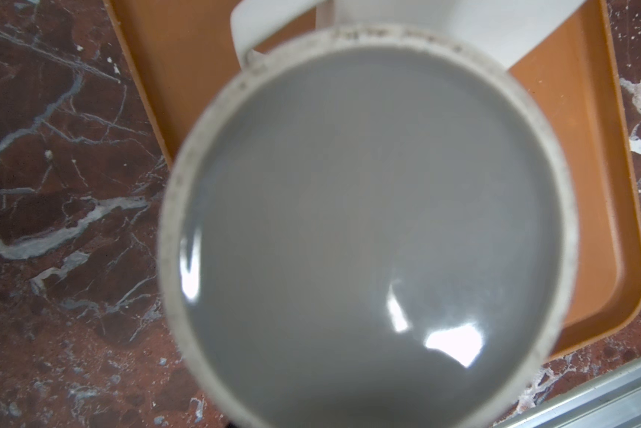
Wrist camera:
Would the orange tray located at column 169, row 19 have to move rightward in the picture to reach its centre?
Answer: yes
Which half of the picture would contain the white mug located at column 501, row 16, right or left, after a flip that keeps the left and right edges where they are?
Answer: right
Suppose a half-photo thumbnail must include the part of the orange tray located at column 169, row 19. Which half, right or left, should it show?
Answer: left
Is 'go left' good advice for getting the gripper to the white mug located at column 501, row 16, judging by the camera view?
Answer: no
